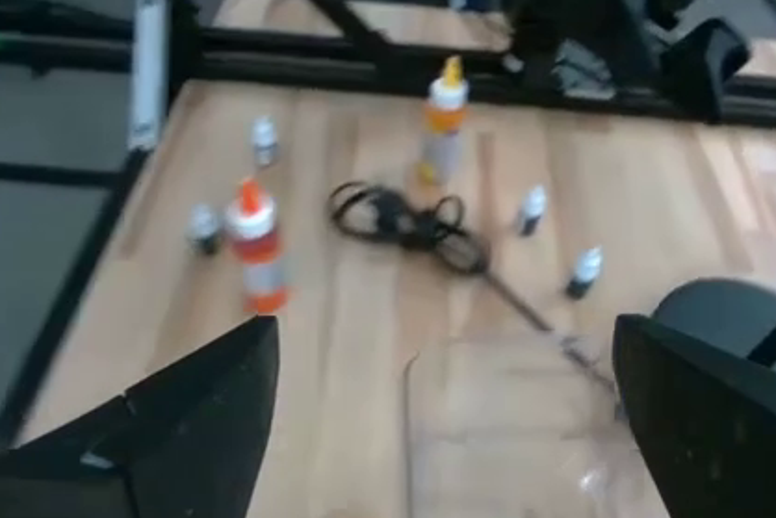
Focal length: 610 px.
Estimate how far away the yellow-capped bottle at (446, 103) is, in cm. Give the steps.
Actual size ~ 11.0 cm
Edge pixels: (434, 182), (454, 57)
Size in the image = sqrt((454 - 434)**2 + (182 - 57)**2) = 127 px
Depth = focal length * actual size / size in the image = 610 * 11.0 / 127 = 52.8 cm
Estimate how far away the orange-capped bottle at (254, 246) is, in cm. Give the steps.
Actual size ~ 2.9 cm
Edge pixels: (234, 249), (278, 243)
Size in the image = sqrt((278 - 234)**2 + (249 - 243)**2) = 44 px
Depth = focal length * actual size / size in the image = 610 * 2.9 / 44 = 40.2 cm
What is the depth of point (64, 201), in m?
0.573
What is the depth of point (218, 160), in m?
0.555
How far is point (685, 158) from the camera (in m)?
0.599
